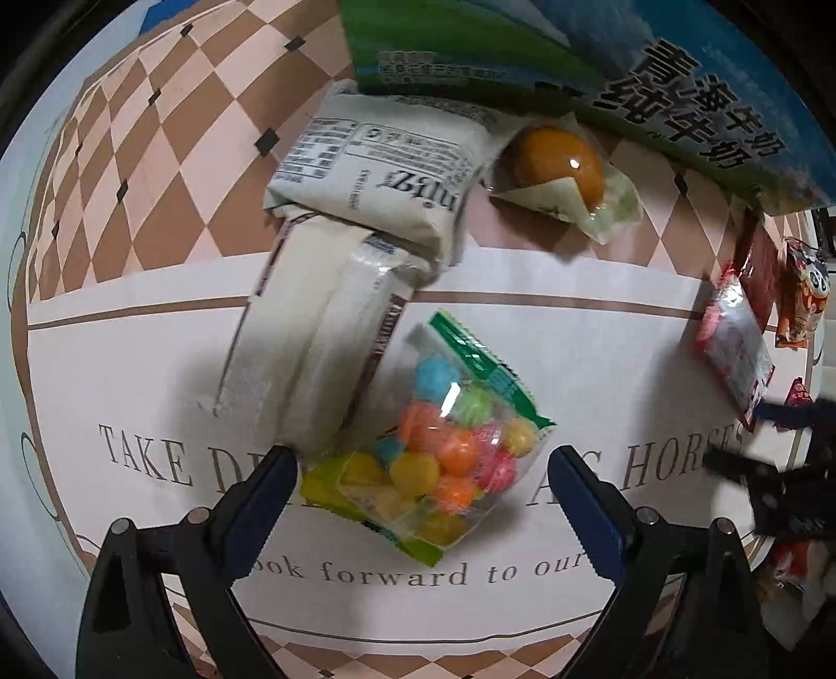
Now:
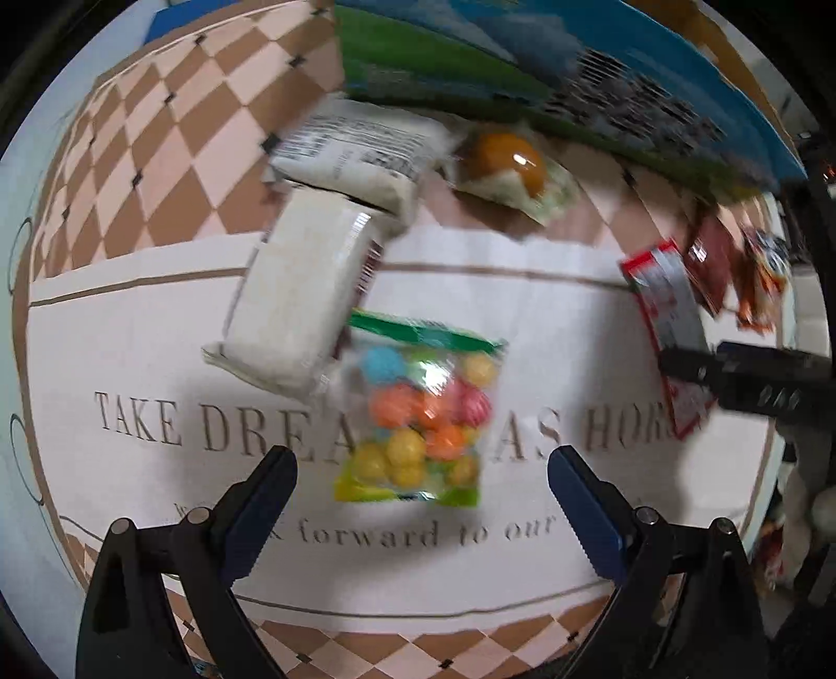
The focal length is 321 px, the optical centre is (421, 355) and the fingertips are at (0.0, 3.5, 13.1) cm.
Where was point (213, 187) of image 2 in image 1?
[203, 200]
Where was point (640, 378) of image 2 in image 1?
[684, 411]
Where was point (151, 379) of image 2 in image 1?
[155, 416]
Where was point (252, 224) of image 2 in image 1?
[249, 245]
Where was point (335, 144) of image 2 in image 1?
[347, 160]
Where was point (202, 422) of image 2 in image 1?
[212, 466]
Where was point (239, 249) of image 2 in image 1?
[236, 274]
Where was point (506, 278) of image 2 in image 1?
[551, 306]
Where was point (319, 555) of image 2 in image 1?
[344, 594]
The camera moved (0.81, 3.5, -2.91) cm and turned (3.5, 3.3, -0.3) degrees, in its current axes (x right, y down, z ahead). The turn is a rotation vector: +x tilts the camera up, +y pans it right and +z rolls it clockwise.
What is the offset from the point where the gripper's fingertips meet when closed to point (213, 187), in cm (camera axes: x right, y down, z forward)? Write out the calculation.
Same point in image 1: (203, 200)
Lens distortion: too large to triangulate
Depth ≈ 18.2 cm
Right of the camera ≈ -15.9 cm
Down from the camera ≈ -12.9 cm
Offset = (right, down, depth) - fingertips = (-15.9, -12.9, 18.2) - (0.0, 3.5, 13.1) = (-15.9, -16.4, 5.1) cm
If I closed now, would that point be between the fingertips? no
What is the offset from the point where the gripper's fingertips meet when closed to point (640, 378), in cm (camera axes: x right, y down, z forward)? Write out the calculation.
Same point in image 1: (684, 411)
Lens distortion: too large to triangulate
Depth ≈ 21.3 cm
Right of the camera ≈ 17.6 cm
Down from the camera ≈ 1.9 cm
Offset = (right, down, depth) - fingertips = (17.6, 1.9, 21.3) - (0.0, 3.5, 13.1) = (17.6, -1.6, 8.2) cm
If I closed now, would that point be between the fingertips? no
